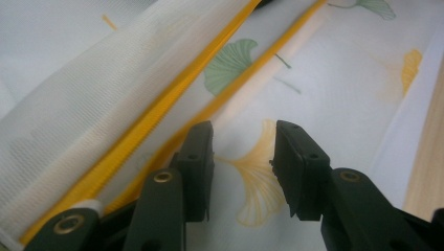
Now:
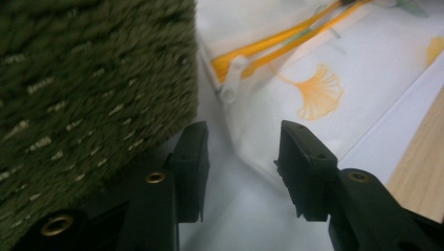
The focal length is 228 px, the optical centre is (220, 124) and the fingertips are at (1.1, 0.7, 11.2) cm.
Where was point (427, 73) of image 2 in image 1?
[406, 102]
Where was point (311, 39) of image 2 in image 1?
[251, 78]
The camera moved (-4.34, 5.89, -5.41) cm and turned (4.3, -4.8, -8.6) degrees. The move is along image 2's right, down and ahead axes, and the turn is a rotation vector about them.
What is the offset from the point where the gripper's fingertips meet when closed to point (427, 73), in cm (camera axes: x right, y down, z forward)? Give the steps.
Match in image 1: (406, 102)
Lens distortion: small
Corrected for the turn = (406, 102) rotated by (-4.3, 4.8, 8.6) degrees = (440, 150)
Parallax in y = 150 − 73 = 77 px
Pixels from centre = 150 − 124 = 26 px
Depth = (focal length × move down − pixels from centre × move ahead) / parallax = (228 × 5.89 − 26 × (-5.41)) / 77 = (1342.92 − (-140.66)) / 77 = 1483.58 / 77 = 19.3 cm
Right of the camera ≈ 17.8 cm
Down from the camera ≈ -4.4 cm
Offset = (right, down, depth) − fingertips = (17.8, -4.4, 19.3) − (1.1, 0.7, 11.2) = (16.7, -5.1, 8.1) cm
Between the fingers? no
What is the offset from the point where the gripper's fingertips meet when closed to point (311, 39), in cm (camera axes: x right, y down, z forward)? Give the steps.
Match in image 1: (251, 78)
Lens distortion: small
Corrected for the turn = (251, 78) rotated by (-4.3, 4.8, 8.6) degrees = (276, 102)
Parallax in y = 102 − 39 = 63 px
Pixels from centre = 102 − 124 = -22 px
Depth = (focal length × move down − pixels from centre × move ahead) / parallax = (228 × 5.89 − (-22) × (-5.41)) / 63 = (1342.92 − 119.02) / 63 = 1223.9 / 63 = 19.4 cm
Right of the camera ≈ 7.8 cm
Down from the camera ≈ -7.4 cm
Offset = (right, down, depth) − fingertips = (7.8, -7.4, 19.4) − (1.1, 0.7, 11.2) = (6.7, -8.1, 8.2) cm
Between the fingers? no
